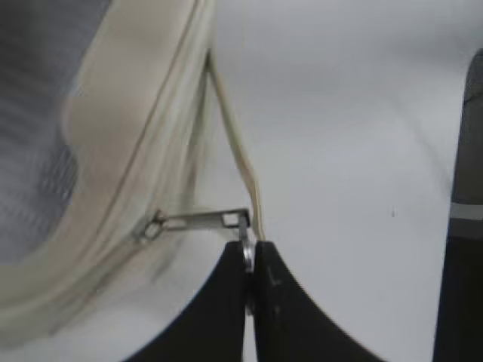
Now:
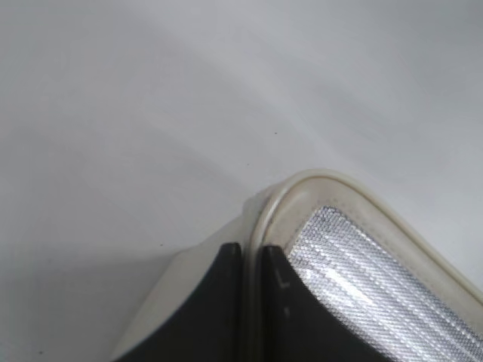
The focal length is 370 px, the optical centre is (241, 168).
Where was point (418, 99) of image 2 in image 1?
out of view
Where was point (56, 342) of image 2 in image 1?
out of view
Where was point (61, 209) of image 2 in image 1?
out of view
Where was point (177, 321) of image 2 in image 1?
on the gripper
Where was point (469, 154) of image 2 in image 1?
out of view
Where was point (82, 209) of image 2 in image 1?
out of view
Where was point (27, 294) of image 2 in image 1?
out of view
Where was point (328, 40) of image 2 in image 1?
out of view
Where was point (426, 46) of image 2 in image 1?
out of view
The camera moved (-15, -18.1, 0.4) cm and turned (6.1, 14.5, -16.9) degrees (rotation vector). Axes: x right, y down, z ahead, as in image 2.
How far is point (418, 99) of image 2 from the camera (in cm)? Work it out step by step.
Same point in image 1: out of view, so can't triangulate
Estimated depth: about 35.7 cm
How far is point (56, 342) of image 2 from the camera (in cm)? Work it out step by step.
Same point in image 1: out of view, so can't triangulate
Estimated depth: about 19.3 cm
